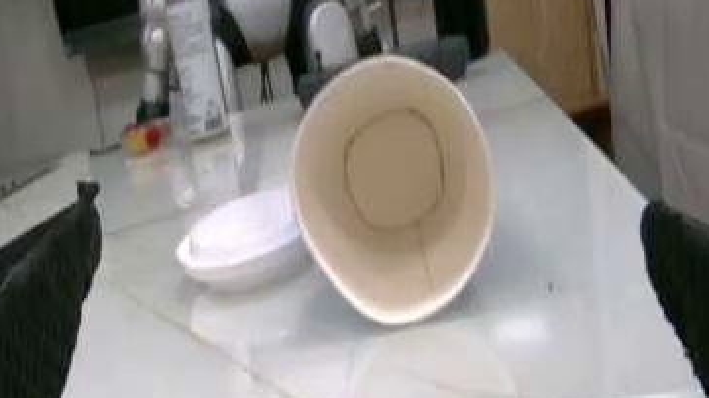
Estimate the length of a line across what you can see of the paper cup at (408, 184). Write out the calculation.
Real span ≈ 8.7 cm
Endpoints: (299, 221), (489, 158)
Span in pixels = √((489 − 299)² + (221 − 158)²) = 200 px
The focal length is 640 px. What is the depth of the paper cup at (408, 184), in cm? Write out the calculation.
Depth = focal length × real span ÷ span in pixels = 640 × 8.7 ÷ 200 = 27.8 cm
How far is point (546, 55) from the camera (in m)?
2.21
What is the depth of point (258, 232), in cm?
37.4
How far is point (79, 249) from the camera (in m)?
0.11
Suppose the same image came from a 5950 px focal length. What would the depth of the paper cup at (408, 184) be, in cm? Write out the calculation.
Depth = focal length × real span ÷ span in pixels = 5950 × 8.7 ÷ 200 = 258.8 cm
